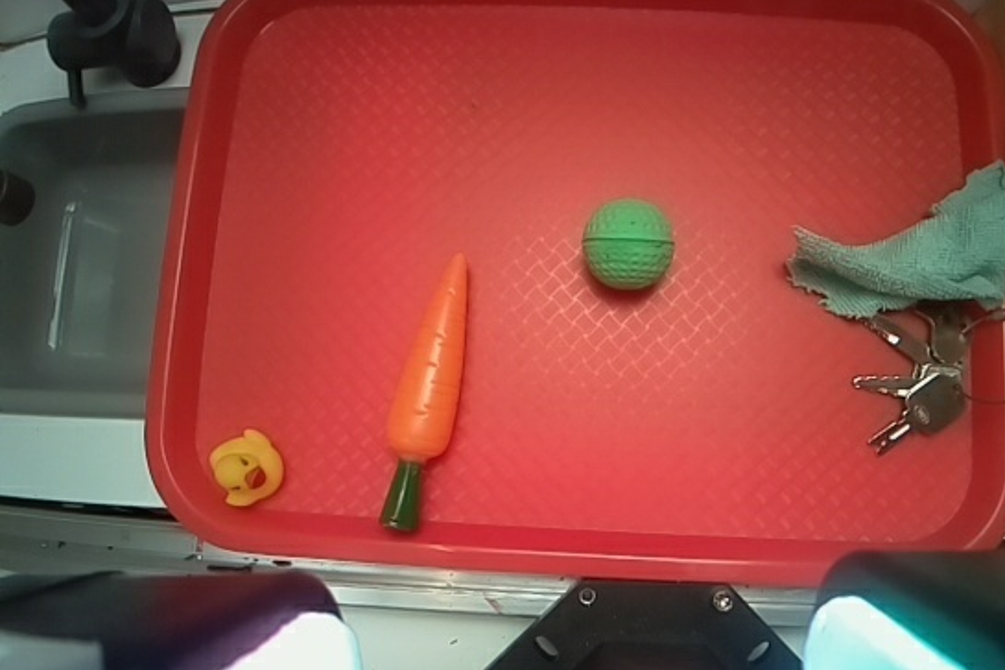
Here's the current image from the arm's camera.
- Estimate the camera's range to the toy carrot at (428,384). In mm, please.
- 281 millimeters.
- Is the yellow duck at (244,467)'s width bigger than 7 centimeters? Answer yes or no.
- no
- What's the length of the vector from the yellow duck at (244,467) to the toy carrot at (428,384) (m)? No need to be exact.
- 0.10 meters
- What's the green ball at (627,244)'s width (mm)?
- I'd put it at 42 millimeters.
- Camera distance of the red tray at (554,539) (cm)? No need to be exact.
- 28 centimeters, roughly.
